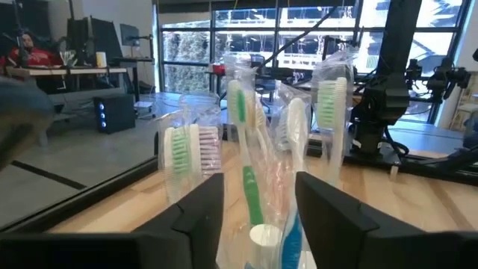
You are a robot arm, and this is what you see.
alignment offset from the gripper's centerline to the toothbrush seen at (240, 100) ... Left by 0.4 inches / up by 0.9 inches.
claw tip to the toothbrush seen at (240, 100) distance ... 2.7 inches.
